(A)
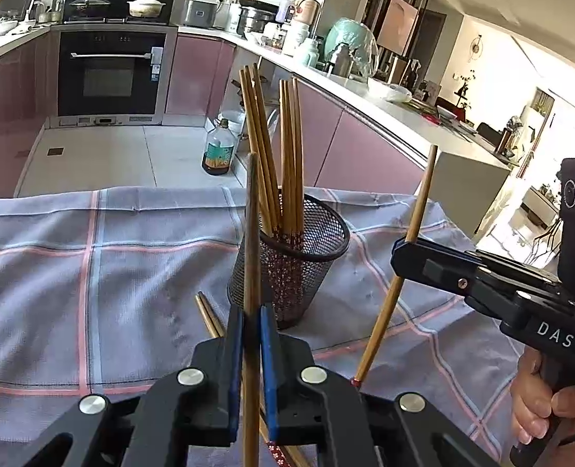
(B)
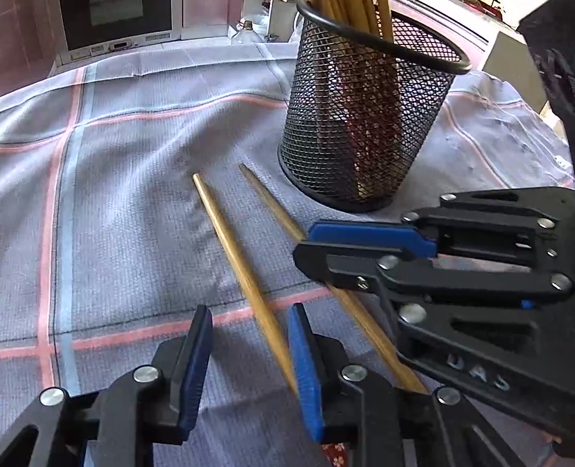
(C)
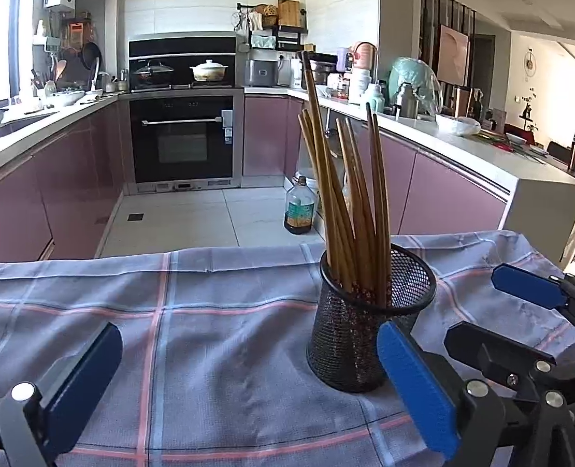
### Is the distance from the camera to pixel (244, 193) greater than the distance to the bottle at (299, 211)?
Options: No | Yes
Yes

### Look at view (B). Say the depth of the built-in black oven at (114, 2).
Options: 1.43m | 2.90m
1.43m

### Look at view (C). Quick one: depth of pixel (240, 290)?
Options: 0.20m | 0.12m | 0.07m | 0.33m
0.33m

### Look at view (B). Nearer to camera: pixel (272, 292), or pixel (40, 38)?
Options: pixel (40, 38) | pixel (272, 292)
pixel (272, 292)

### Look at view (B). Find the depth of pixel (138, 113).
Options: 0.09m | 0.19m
0.19m

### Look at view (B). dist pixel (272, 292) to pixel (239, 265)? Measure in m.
0.02m

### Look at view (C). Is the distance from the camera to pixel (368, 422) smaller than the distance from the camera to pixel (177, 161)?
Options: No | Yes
Yes

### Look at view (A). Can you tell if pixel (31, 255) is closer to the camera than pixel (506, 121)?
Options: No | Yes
Yes

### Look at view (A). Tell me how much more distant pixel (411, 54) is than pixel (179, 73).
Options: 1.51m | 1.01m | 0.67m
1.51m

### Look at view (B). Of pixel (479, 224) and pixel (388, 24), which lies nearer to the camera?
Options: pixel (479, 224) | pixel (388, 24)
pixel (479, 224)

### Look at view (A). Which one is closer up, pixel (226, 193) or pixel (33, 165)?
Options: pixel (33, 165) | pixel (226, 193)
pixel (226, 193)

